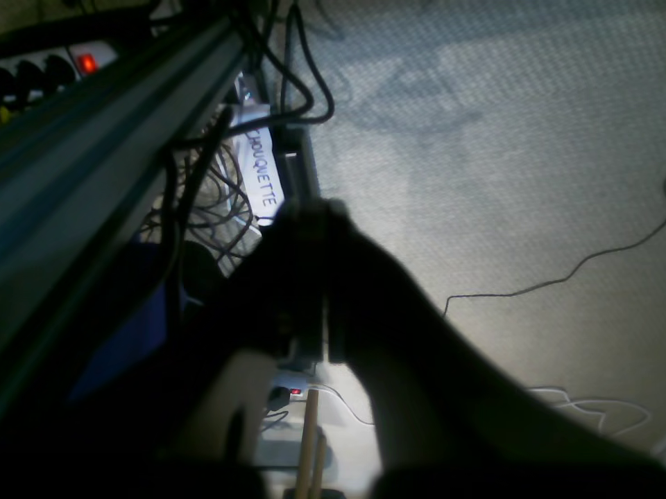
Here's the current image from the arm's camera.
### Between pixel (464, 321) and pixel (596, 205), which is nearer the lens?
pixel (596, 205)

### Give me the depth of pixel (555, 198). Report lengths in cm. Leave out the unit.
68.2

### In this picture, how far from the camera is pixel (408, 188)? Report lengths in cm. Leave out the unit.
67.7

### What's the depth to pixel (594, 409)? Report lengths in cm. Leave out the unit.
107.5

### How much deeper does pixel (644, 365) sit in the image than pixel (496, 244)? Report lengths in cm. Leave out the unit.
21.4

